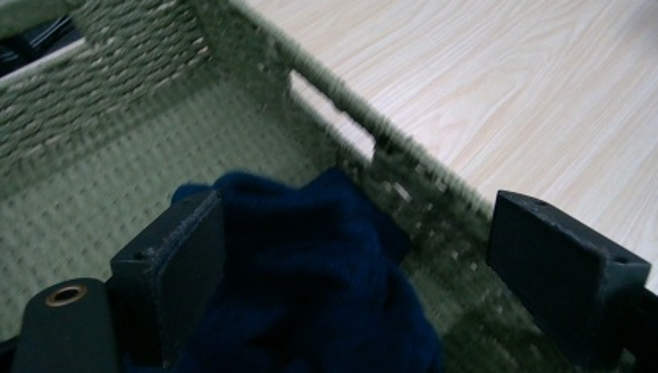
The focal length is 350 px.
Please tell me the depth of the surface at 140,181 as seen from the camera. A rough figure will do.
285 mm

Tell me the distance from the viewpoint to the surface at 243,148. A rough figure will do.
299 mm

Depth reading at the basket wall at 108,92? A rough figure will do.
305 mm

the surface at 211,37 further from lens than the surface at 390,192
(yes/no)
Yes

